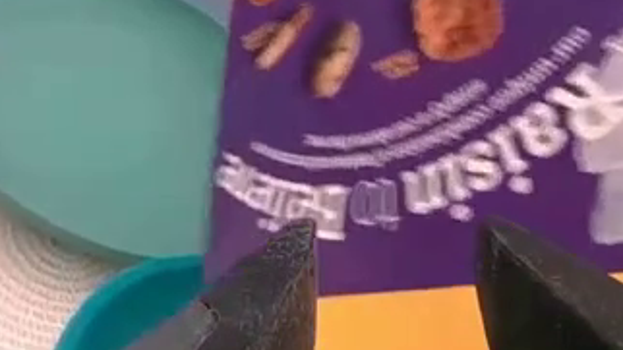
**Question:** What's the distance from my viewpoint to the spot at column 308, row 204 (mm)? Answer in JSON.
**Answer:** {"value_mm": 212}

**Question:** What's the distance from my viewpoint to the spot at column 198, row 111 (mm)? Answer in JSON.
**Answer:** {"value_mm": 462}

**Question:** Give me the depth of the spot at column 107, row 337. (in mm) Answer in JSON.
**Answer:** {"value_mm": 272}

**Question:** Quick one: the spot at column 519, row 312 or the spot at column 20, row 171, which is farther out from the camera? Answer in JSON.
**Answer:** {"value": "spot at column 20, row 171"}

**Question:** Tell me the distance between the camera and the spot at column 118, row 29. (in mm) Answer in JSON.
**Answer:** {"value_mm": 459}

